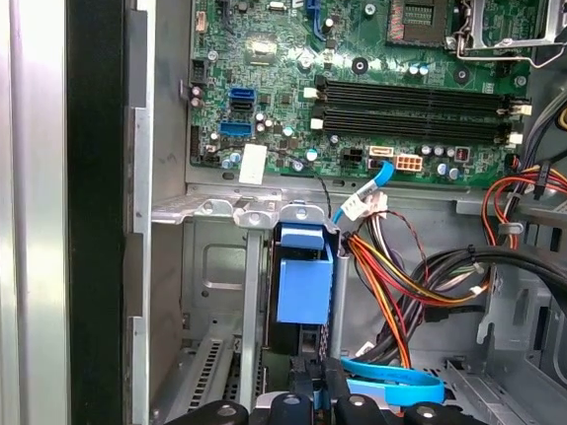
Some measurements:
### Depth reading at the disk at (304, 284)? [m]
0.154

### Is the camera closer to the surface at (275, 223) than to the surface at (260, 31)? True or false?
true

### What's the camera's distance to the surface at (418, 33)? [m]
0.277

